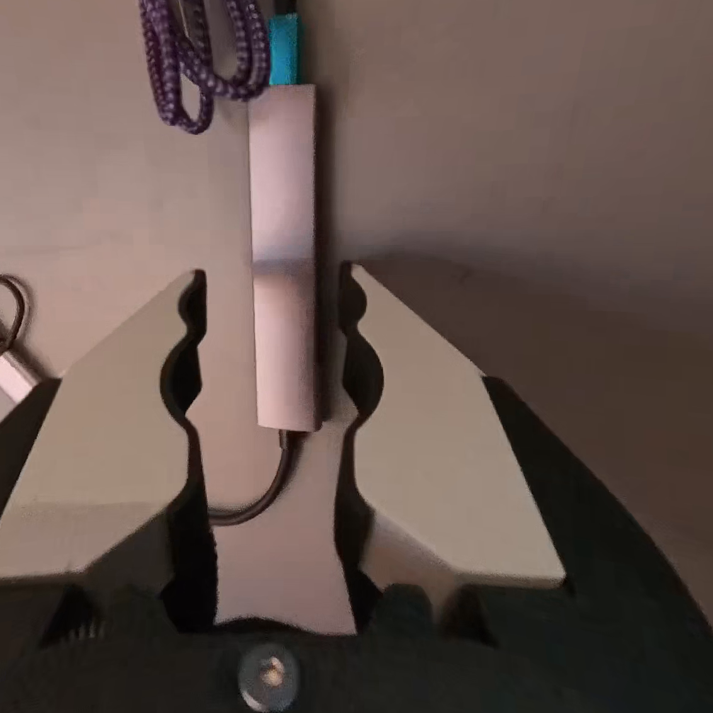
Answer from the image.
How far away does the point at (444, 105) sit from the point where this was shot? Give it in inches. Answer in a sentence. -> That's 5.4 inches.
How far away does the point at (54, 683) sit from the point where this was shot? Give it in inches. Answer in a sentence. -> That's 1.8 inches.
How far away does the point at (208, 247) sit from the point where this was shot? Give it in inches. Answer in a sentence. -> That's 6.3 inches.
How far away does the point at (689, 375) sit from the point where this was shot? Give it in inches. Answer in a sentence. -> That's 5.9 inches.
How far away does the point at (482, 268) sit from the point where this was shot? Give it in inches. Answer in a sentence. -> That's 5.9 inches.
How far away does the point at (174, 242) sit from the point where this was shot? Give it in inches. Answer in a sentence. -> That's 6.4 inches.
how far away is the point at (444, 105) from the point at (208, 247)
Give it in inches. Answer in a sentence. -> The distance is about 3.2 inches.
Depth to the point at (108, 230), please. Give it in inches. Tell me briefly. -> 6.5 inches from the camera.
